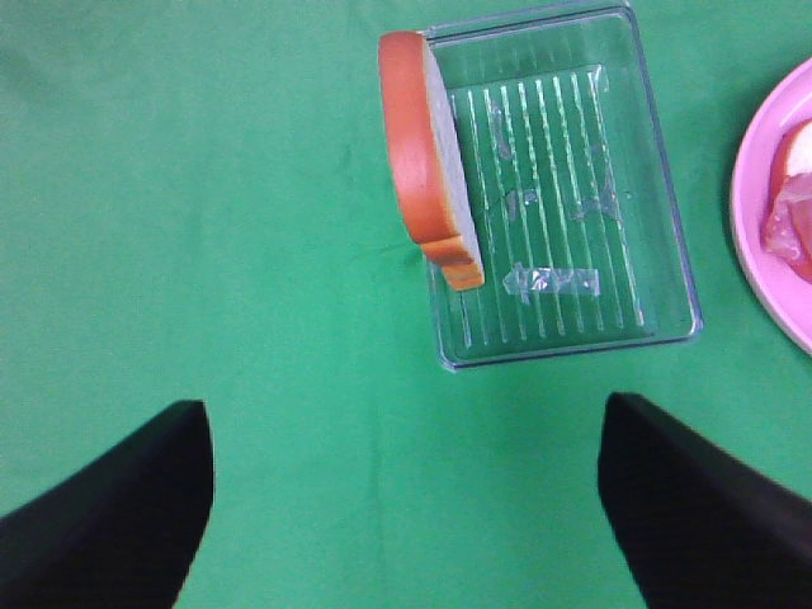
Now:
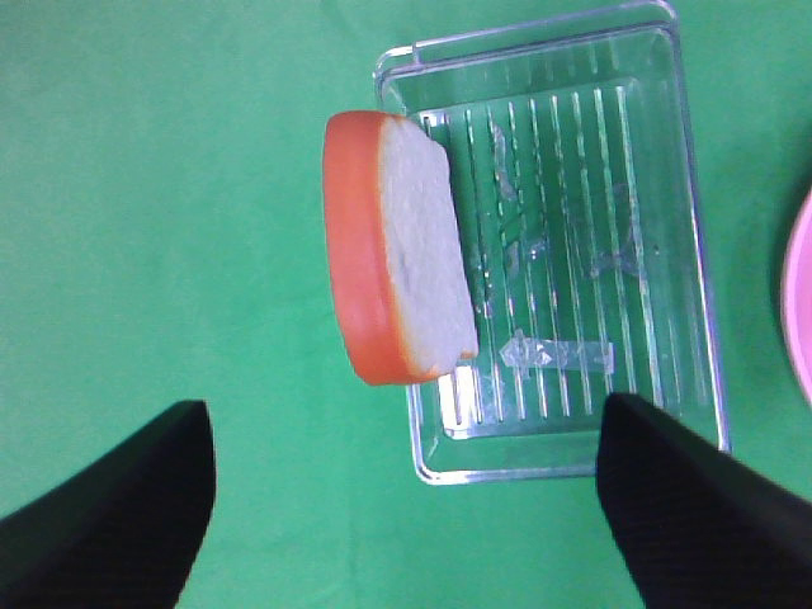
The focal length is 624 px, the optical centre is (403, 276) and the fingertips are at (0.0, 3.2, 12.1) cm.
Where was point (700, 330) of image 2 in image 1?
[671, 255]
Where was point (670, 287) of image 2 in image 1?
[642, 223]
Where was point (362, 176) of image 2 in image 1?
[411, 67]
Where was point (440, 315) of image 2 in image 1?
[464, 214]
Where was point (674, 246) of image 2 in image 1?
[642, 190]
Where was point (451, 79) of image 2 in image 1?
[455, 58]
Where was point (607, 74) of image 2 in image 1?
[579, 62]
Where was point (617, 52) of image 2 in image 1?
[586, 41]
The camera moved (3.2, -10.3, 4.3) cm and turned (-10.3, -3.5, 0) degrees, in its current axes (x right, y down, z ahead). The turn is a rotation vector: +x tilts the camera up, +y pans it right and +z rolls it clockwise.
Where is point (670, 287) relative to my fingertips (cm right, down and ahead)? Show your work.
In image 1: (642, 223)
Lens distortion: small
With the camera's turn undone = (642, 223) rotated by (10.3, 3.5, 0) degrees = (696, 104)
Parallax in y = 104 − 287 = -183 px
Pixels from centre = 104 − 276 = -172 px
Depth = (focal length × move down − pixels from centre × move ahead) ÷ parallax = (624 × (-10.3) − (-172) × 4.3) ÷ (-183) = (-6427.2 − (-739.6)) ÷ (-183) = -5687.6 ÷ (-183) = 31.1 cm
Right of the camera = (x − centre x) × depth ÷ focal length = (670 − 403) × 31.1 ÷ 624 = 13.3 cm
Down from the camera = (y − centre y) × depth ÷ focal length = (287 − 276) × 31.1 ÷ 624 = 0.5 cm
From the fingertips = (right, down, depth) − fingertips = (13.3, 0.5, 31.1) − (0.0, 3.2, 12.1) = (13.3, -2.7, 19.0) cm
If I closed now, would that point be between the fingertips? no
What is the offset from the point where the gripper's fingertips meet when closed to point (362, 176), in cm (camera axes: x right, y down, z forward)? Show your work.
In image 1: (411, 67)
Lens distortion: small
With the camera's turn undone = (411, 67) rotated by (10.3, 3.5, 0) degrees = (452, -68)
Parallax in y = -68 − 176 = -244 px
Pixels from centre = -68 − 276 = -344 px
Depth = (focal length × move down − pixels from centre × move ahead) ÷ parallax = (624 × (-10.3) − (-344) × 4.3) ÷ (-244) = (-6427.2 − (-1479.2)) ÷ (-244) = -4948 ÷ (-244) = 20.3 cm
Right of the camera = (x − centre x) × depth ÷ focal length = (362 − 403) × 20.3 ÷ 624 = -1.3 cm
Down from the camera = (y − centre y) × depth ÷ focal length = (176 − 276) × 20.3 ÷ 624 = -3.3 cm
From the fingertips = (right, down, depth) − fingertips = (-1.3, -3.3, 20.3) − (0.0, 3.2, 12.1) = (-1.3, -6.5, 8.2) cm
If I closed now, would that point be between the fingertips? no
